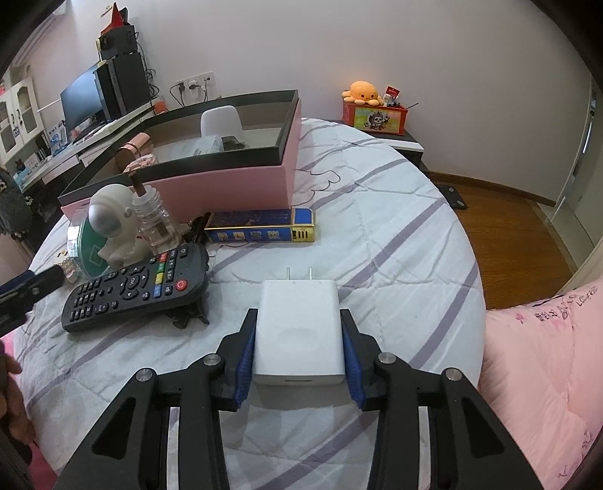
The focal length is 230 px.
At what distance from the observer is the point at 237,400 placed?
0.07m

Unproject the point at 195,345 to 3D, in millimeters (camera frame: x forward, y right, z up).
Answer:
(116, -58, -49)

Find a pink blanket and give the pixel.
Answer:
[543, 362]

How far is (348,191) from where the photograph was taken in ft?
0.64

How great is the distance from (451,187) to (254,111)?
1652 mm

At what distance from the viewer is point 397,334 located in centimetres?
11.3

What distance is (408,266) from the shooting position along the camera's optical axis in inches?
5.56

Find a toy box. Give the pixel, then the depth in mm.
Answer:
[375, 118], 1003 mm

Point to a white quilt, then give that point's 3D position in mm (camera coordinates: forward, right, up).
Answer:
(396, 211), at (176, 81, 38)

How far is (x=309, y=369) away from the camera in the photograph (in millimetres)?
86

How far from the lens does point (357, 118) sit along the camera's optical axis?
1.02 meters

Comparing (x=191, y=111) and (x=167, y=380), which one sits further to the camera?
(x=191, y=111)

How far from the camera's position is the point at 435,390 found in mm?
60

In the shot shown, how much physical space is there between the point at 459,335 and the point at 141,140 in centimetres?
43.5

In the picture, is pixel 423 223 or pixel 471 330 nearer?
pixel 471 330

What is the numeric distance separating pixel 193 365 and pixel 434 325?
124 millimetres

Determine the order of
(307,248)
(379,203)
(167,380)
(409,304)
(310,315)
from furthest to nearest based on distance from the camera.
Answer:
(379,203), (307,248), (409,304), (310,315), (167,380)

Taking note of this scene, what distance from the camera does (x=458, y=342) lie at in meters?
0.10

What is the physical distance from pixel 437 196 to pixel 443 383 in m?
0.19

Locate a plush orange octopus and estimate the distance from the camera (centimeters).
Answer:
(364, 91), 90.2 centimeters

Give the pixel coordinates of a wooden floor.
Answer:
(520, 241)

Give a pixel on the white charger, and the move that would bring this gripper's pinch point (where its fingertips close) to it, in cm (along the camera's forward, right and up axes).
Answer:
(298, 328), offset (-3.1, -0.1, 0.6)

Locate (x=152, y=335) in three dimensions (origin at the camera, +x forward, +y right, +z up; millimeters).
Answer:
(119, -91, -48)
